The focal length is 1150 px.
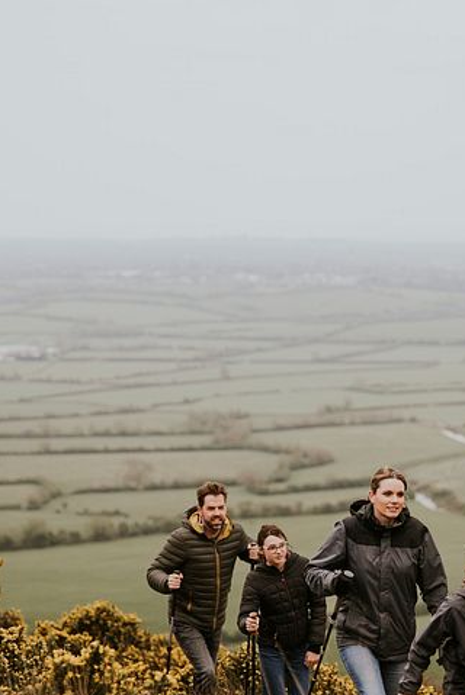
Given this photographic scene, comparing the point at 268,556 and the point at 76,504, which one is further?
the point at 76,504

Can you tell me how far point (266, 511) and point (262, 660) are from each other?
37176 millimetres

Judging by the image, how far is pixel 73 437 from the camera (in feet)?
230

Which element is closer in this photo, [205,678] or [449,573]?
[205,678]

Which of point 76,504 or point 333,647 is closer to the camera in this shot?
point 333,647

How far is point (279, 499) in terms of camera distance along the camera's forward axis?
51114mm

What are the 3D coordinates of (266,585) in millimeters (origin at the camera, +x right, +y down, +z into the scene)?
(338, 2328, 11442)

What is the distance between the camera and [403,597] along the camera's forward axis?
9877 millimetres

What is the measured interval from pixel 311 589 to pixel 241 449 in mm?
55057

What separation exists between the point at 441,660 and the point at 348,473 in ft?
159

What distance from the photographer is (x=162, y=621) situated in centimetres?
3254

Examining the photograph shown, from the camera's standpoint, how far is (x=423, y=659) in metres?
8.76

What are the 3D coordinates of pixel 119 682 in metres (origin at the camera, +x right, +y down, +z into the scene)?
(-0.98, 2.95, 10.40)

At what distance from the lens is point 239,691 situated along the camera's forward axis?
14.0m

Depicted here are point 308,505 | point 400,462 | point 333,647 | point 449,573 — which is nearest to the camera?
point 333,647

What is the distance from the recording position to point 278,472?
56.8 metres

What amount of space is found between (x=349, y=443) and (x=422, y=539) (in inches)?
2245

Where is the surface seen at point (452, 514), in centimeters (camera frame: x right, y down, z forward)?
(918, 698, 4832)

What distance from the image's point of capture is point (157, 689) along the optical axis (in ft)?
36.7

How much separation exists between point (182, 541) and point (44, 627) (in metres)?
4.42

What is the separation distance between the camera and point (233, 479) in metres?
55.4

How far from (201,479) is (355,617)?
44.0 metres

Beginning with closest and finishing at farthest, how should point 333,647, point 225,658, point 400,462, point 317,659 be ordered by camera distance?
point 317,659 < point 225,658 < point 333,647 < point 400,462
